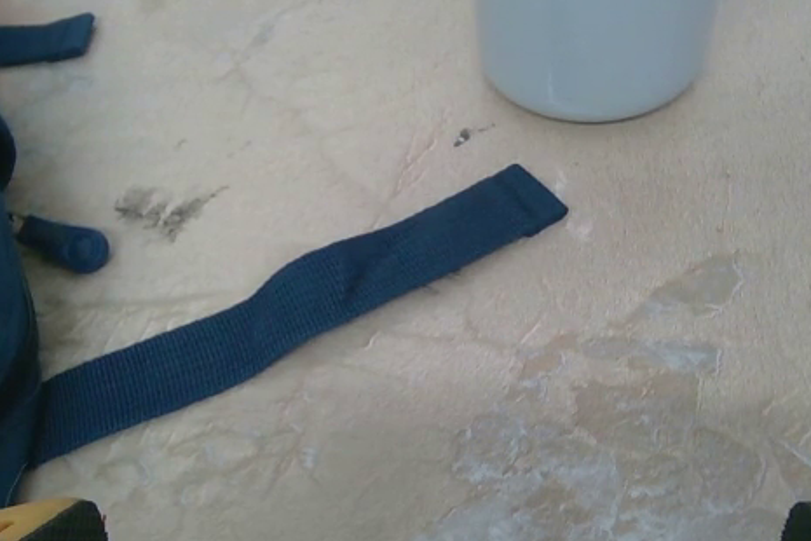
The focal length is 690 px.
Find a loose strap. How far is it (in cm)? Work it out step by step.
Pixel: (302, 309)
Edges: (40, 431), (546, 187)
Span in pixels = √((546 - 40)² + (431 - 187)²) = 562 px
Real span ≈ 15.0 cm
Distance from the camera = focal length × real span / span in pixels = 690 × 15.0 / 562 = 18.4 cm
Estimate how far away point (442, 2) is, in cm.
27.0
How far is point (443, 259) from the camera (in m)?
0.190
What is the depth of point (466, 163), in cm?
21.4
